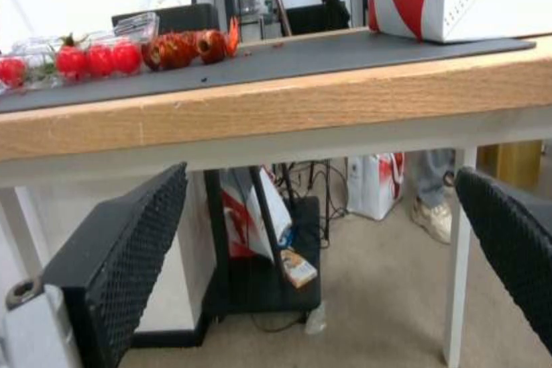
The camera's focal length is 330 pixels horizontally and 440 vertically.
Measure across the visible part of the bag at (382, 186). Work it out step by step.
Actual size ≈ 30.0 cm
Edge pixels: (347, 186), (402, 186)
Apparent size = 402 - 347 = 55 px
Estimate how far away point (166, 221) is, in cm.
9.5
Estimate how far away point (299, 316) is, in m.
1.193
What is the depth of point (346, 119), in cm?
20.3
